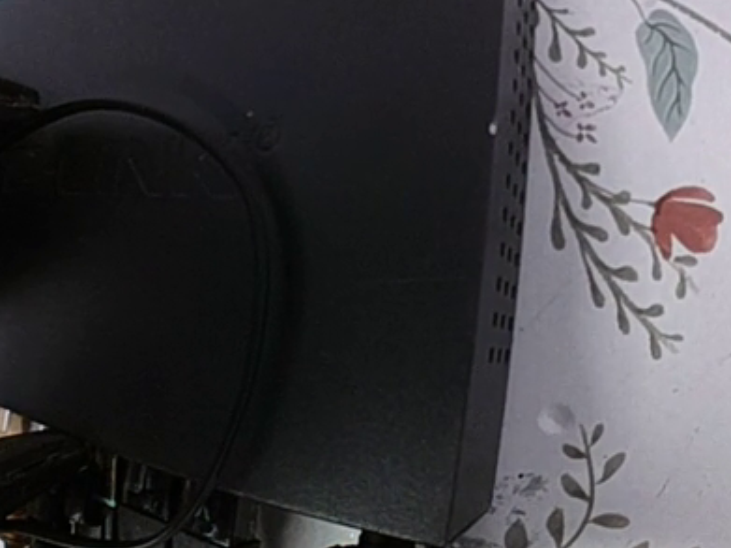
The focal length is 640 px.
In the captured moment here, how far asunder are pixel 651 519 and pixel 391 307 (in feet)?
0.179

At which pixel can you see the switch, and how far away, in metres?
[243, 81], 0.096 metres

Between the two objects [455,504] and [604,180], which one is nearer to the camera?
[455,504]

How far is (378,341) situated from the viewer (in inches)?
3.22

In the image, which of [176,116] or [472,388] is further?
[176,116]

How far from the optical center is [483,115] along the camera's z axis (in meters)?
0.080

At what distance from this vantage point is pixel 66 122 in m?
0.113

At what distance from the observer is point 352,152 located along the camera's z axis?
87 millimetres

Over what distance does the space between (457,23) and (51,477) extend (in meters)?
0.099

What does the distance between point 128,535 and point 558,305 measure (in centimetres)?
8.7

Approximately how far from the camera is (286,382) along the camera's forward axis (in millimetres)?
86

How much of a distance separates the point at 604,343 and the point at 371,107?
0.051m

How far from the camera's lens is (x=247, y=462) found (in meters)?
0.087

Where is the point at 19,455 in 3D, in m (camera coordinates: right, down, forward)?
(-0.059, 0.032, 0.096)

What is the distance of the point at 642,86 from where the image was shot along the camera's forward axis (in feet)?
0.317

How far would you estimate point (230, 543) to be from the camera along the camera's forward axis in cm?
9.6

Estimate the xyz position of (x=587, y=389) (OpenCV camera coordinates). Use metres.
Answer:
(0.035, 0.019, 0.096)
